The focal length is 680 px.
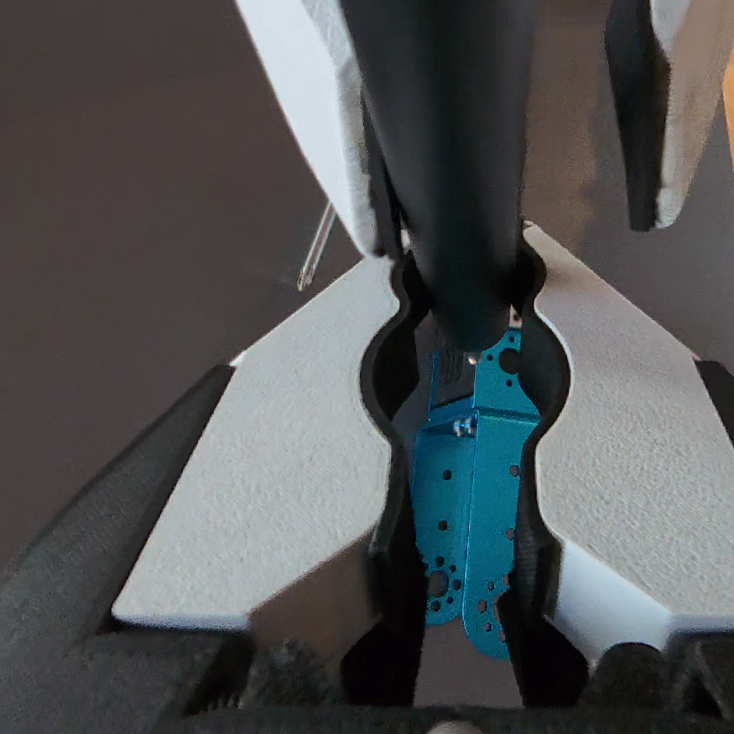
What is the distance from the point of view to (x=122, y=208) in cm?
23.4

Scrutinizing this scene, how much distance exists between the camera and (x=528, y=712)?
56 millimetres

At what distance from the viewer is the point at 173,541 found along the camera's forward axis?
0.078 metres

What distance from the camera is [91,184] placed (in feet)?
0.765

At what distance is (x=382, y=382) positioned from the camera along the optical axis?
0.101 m
